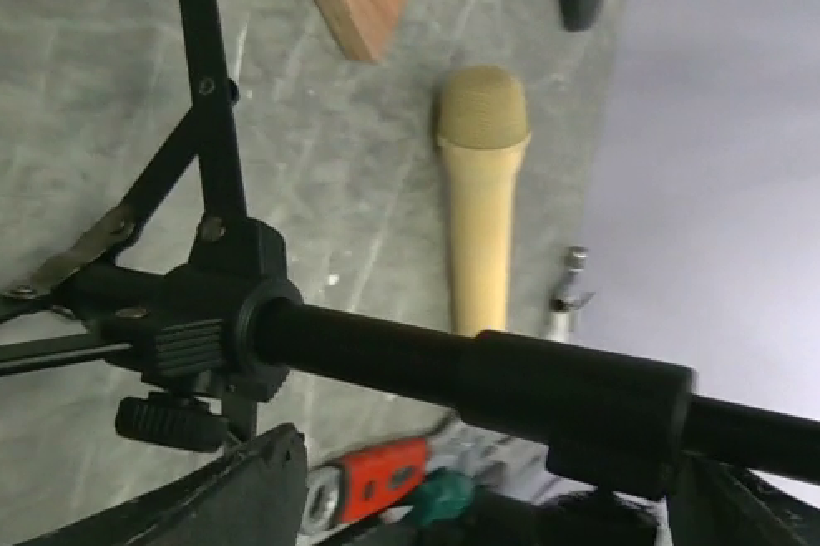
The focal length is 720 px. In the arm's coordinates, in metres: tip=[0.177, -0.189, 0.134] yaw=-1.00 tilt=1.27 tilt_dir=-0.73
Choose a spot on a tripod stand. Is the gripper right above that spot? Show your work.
Tripod stand: pixel (213, 312)
Going straight down, the gripper lands at: (25, 331)
Gap right in the picture ≈ -0.018 m, ignoring height (the point only appears right of the landing spot because of the viewpoint)
Gap up in the picture ≈ 0.033 m
Picture right, in the arm's axes = (cos(yaw), sin(yaw)) = (cos(-1.00), sin(-1.00)) = (0.540, -0.841)
Picture up, in the arm's axes = (-sin(yaw), cos(yaw)) = (0.841, 0.540)
Move = gap right × picture right + gap up × picture up = -0.018 × (0.540, -0.841) + 0.033 × (0.841, 0.540) = (0.018, 0.033) m
Goal = tip + move = (0.177, -0.189) + (0.018, 0.033) = (0.195, -0.156) m
Length of the move = √(0.018² + 0.033²) = 0.038 m
Lined up (within 0.02 m)? 0.038 ≥ 0.02, so no
